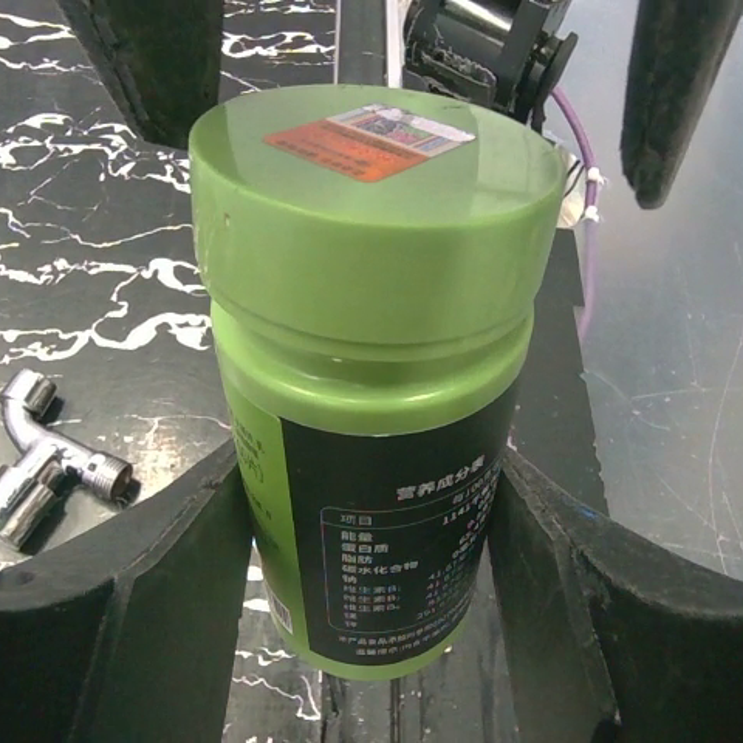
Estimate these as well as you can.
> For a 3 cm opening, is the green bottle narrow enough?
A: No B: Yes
A
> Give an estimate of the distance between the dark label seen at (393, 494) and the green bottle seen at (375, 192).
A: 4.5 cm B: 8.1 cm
A
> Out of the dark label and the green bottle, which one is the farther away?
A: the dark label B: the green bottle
A
